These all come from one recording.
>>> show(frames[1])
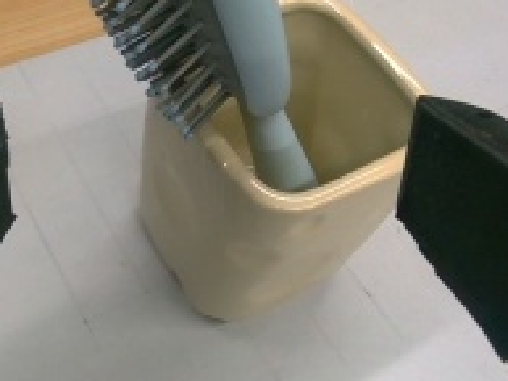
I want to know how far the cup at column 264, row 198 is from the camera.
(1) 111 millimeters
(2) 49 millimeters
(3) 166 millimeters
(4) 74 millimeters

3

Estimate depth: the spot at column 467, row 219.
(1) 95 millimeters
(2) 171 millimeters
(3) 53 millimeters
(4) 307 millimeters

1

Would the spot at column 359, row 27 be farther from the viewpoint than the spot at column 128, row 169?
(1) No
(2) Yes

1

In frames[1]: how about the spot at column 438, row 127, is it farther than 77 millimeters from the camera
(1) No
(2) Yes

2

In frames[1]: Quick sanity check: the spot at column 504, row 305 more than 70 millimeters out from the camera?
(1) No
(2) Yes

2

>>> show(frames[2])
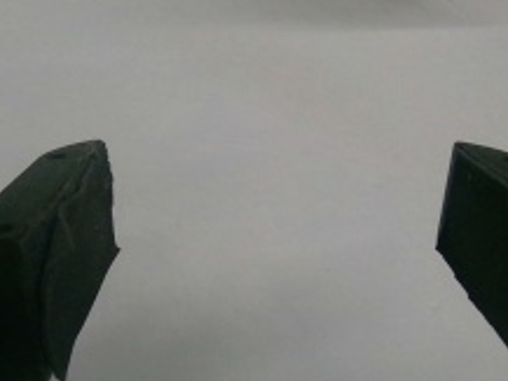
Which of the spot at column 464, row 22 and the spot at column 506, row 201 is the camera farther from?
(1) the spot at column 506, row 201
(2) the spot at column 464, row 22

2

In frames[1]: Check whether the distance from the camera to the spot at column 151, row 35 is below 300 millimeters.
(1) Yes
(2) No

1

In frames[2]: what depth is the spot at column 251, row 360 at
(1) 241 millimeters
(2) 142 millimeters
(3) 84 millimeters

2

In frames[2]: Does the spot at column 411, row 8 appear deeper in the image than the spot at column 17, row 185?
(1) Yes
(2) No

1

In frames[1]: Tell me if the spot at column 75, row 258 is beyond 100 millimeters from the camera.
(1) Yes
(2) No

1

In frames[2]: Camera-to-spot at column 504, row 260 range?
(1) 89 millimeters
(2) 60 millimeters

1

